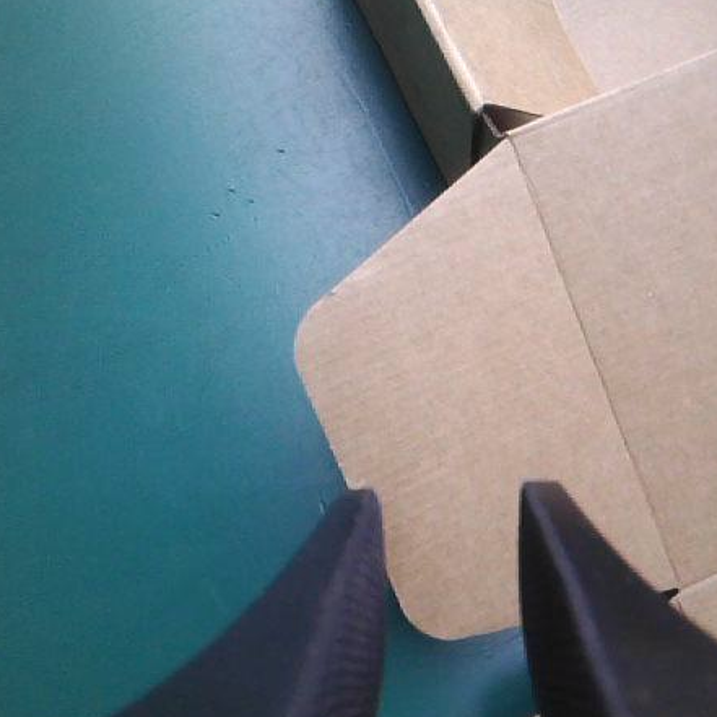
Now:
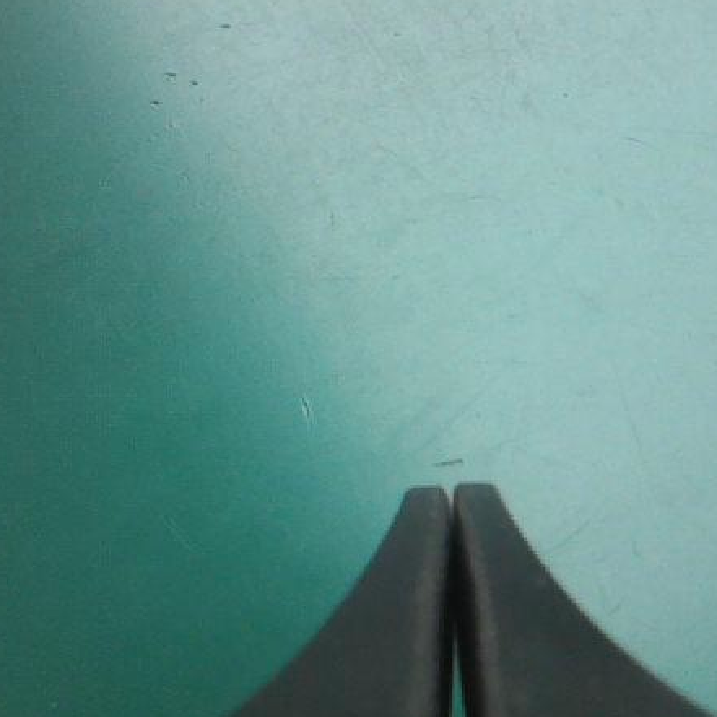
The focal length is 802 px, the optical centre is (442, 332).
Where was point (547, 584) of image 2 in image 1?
on the gripper
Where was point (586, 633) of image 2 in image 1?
on the gripper
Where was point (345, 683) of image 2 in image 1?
on the gripper
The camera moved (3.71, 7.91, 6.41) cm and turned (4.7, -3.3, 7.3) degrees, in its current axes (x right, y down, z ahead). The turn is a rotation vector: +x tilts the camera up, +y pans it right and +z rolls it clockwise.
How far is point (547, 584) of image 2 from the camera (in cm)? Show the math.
In image 1: it moves with the camera, so can't triangulate
Depth by eye ≈ 8.7 cm
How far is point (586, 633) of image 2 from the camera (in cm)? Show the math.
In image 1: it moves with the camera, so can't triangulate
Depth by eye ≈ 7.7 cm
